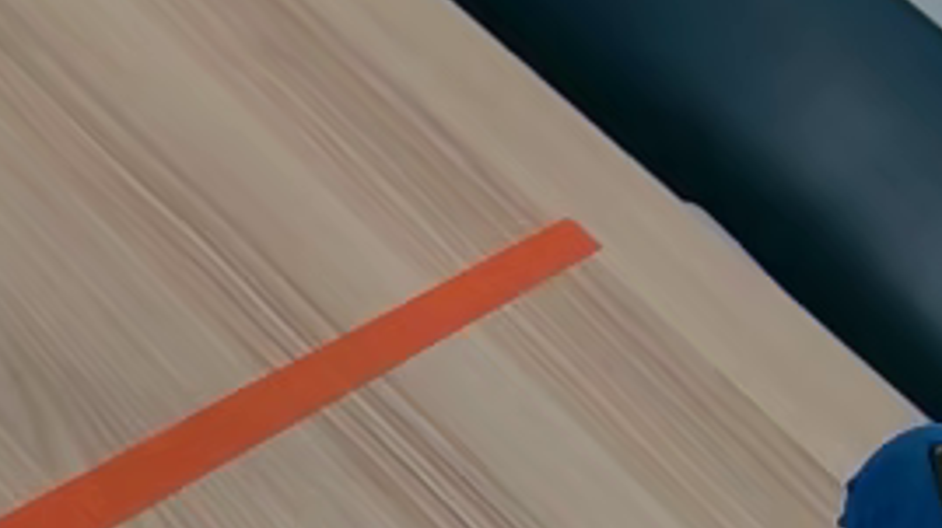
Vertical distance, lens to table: 33.5cm.
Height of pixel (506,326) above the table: 0.0cm.
